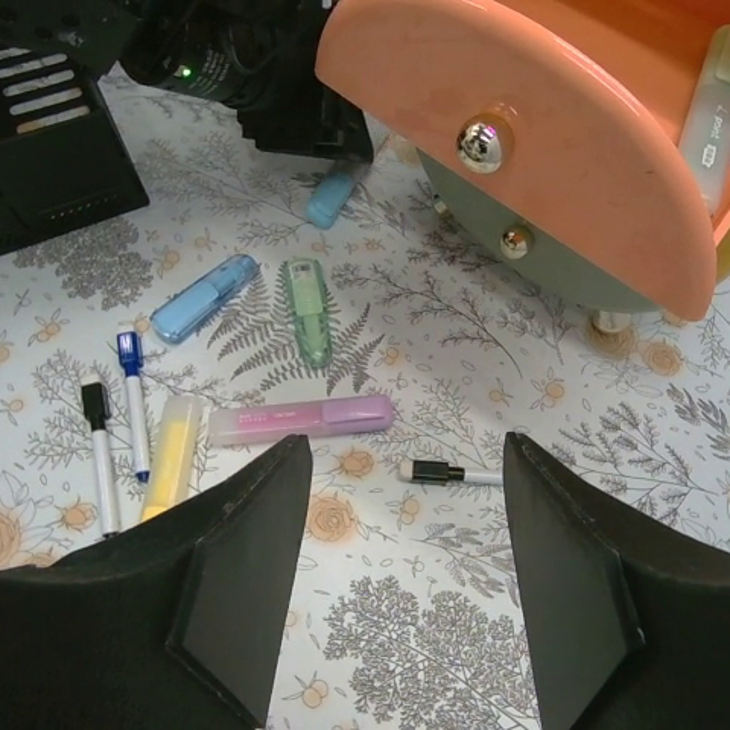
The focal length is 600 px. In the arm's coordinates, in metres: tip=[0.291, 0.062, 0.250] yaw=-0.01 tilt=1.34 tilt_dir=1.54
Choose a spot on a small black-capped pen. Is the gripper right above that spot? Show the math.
Small black-capped pen: pixel (449, 473)
Where the gripper would land: (381, 579)
Gap right in the picture ≈ 0.041 m
Gap up in the picture ≈ 0.063 m
Picture right, in the arm's axes = (cos(yaw), sin(yaw)) = (cos(-0.01), sin(-0.01)) = (1.000, -0.010)
Picture up, in the arm's axes = (-sin(yaw), cos(yaw)) = (0.010, 1.000)
Move = gap right × picture right + gap up × picture up = 0.041 × (1.000, -0.010) + 0.063 × (0.010, 1.000) = (0.042, 0.063) m
Target = tip + move = (0.291, 0.062) + (0.042, 0.063) = (0.333, 0.125) m
Length of the move = √(0.042² + 0.063²) = 0.076 m
Lined up (within 0.02 m)? 0.076 ≥ 0.02, so no
